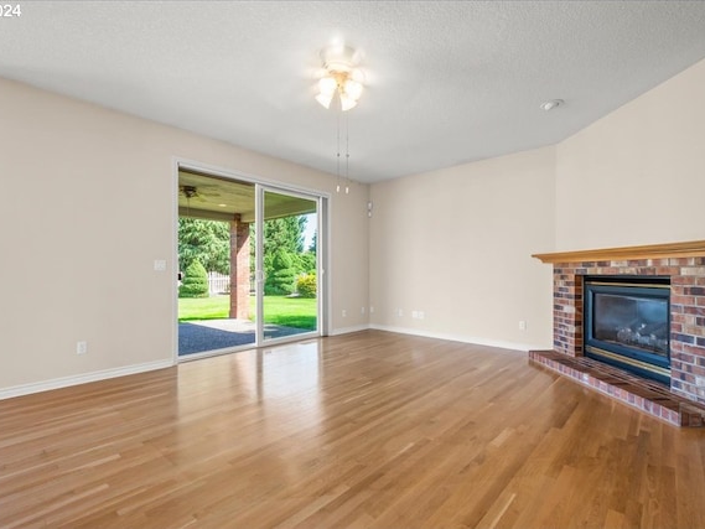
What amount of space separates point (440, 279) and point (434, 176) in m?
1.68

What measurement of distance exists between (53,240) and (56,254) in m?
0.13

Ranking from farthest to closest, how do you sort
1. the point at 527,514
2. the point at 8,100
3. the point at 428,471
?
1. the point at 8,100
2. the point at 428,471
3. the point at 527,514

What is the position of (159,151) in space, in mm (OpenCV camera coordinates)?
(-2173, -1270, 3950)

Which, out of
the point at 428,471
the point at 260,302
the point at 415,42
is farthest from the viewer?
the point at 260,302

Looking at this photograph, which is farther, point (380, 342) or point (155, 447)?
point (380, 342)

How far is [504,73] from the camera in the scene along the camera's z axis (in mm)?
2810

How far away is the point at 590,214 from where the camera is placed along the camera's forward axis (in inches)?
150

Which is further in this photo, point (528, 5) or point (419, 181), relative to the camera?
point (419, 181)

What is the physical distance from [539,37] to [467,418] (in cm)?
274

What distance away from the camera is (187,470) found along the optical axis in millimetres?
1915

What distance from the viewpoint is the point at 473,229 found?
16.8 ft

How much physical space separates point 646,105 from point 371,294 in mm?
4645

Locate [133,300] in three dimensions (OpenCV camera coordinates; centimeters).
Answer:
(-233, 38, 374)

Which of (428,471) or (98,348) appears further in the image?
(98,348)

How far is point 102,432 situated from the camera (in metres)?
2.38

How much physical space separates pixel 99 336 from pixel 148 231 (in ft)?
3.84

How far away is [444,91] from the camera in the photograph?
3106 millimetres

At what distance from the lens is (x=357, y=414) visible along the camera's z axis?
2.62m

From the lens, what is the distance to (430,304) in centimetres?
565

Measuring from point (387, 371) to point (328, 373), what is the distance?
2.06ft

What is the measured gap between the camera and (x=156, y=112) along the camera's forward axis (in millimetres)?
3637

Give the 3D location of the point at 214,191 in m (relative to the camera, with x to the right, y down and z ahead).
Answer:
(-2.29, -1.22, 5.83)
